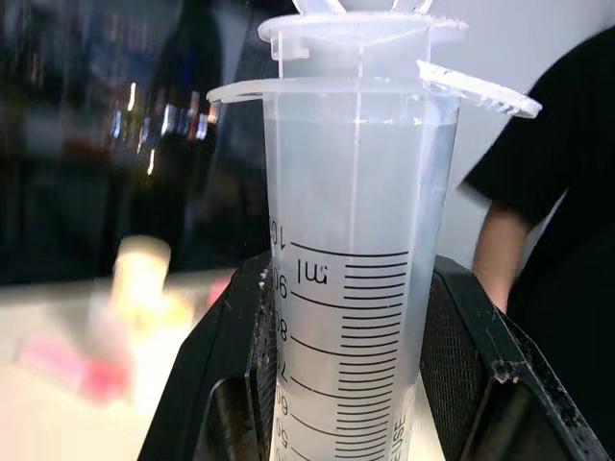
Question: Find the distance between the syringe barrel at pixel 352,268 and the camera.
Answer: 7.0 centimeters

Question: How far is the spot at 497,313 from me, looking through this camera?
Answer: 6.7 centimeters

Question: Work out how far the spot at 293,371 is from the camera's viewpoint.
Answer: 8.4 centimeters

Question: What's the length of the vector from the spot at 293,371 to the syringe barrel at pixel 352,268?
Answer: 3.0 centimeters

